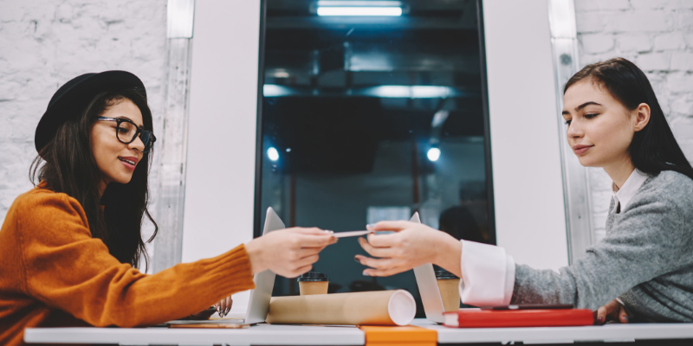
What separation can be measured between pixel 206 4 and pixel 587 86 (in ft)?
5.74

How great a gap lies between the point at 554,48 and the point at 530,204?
0.78 metres

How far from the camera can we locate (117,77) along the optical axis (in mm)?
1154

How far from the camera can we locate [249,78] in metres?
2.04

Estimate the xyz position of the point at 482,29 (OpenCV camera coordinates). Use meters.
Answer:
(0.66, -0.70, 2.08)

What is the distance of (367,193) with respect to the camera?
1974 millimetres

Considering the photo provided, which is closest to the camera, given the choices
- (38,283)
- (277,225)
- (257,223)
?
(38,283)

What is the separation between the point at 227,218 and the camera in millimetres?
1938

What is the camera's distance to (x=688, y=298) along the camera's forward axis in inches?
36.3

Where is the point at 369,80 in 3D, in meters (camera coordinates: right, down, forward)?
(0.11, -0.45, 2.04)

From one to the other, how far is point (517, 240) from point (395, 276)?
0.58 meters

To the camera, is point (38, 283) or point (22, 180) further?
point (22, 180)

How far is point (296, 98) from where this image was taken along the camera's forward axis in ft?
6.61

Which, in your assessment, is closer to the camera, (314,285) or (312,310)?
(312,310)

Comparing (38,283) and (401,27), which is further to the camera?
(401,27)

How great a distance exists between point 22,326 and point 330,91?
148 centimetres

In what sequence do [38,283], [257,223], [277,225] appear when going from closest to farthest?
[38,283] < [277,225] < [257,223]

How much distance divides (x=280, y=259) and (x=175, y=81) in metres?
1.51

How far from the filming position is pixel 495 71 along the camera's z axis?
2.05 meters

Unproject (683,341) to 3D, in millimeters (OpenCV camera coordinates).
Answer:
(610, 304, 766)

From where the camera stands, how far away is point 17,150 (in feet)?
6.61

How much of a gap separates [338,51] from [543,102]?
1012 millimetres

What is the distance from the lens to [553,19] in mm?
2076
